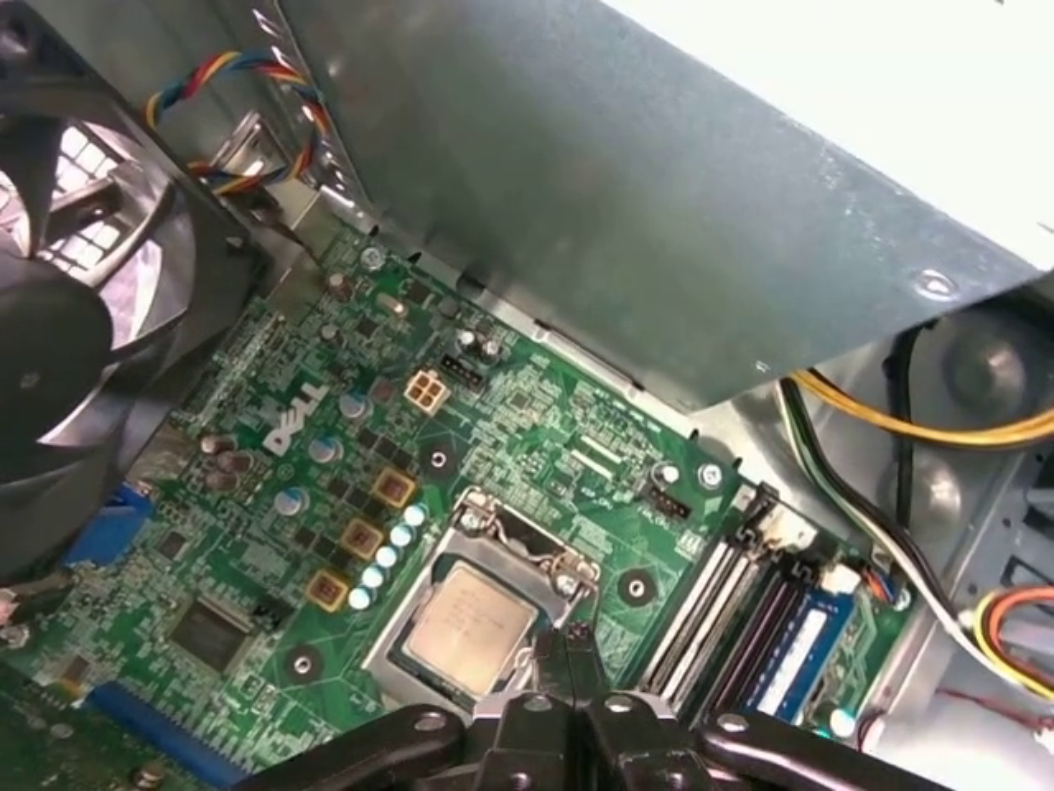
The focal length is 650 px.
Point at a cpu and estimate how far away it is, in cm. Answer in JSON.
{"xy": [470, 623], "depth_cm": 20.3}
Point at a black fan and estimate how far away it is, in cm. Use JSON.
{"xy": [66, 313], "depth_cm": 11.5}
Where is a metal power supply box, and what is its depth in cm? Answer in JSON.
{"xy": [657, 198], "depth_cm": 11.5}
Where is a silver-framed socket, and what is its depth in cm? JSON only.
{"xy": [494, 531], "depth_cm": 20.9}
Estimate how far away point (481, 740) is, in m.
0.104
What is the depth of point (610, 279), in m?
0.159
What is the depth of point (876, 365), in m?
0.235
